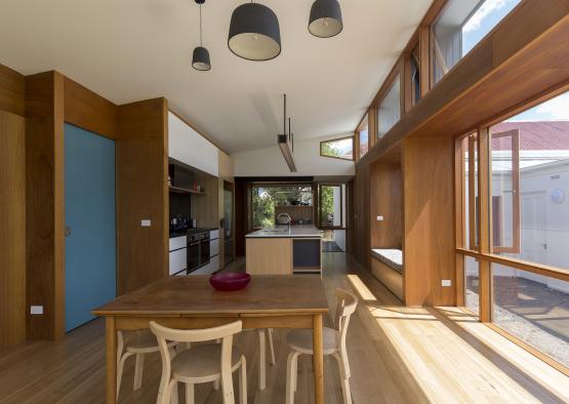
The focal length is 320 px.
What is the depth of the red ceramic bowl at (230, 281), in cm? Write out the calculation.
Endpoints: (209, 280), (250, 280)
True size ≈ 26.9 cm
Apparent size = 250 - 209 = 41 px
Depth = focal length × true size / apparent size = 320 × 26.9 / 41 = 210.0 cm
